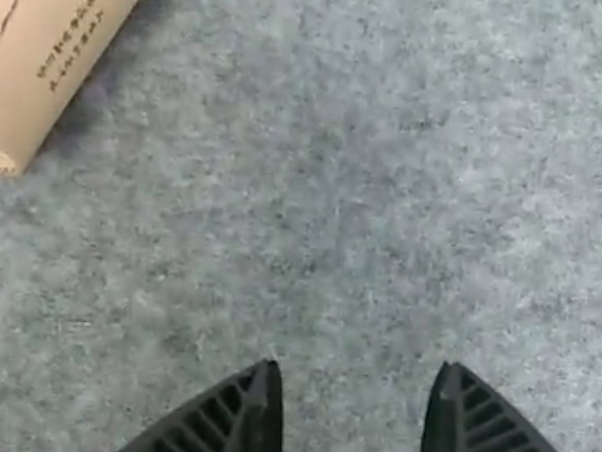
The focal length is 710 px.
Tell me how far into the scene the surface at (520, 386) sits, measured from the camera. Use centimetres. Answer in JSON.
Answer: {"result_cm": 17.8}
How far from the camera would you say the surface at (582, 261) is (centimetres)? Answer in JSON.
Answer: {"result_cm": 19.4}
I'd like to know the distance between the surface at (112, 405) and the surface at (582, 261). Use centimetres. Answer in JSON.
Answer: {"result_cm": 12.9}
